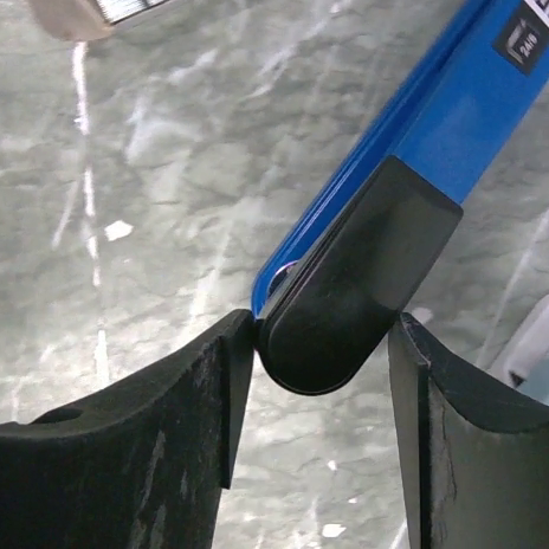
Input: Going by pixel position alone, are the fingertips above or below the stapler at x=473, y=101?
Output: below
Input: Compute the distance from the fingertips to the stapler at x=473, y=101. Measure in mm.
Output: 77 mm
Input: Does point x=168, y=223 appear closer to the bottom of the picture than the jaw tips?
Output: no
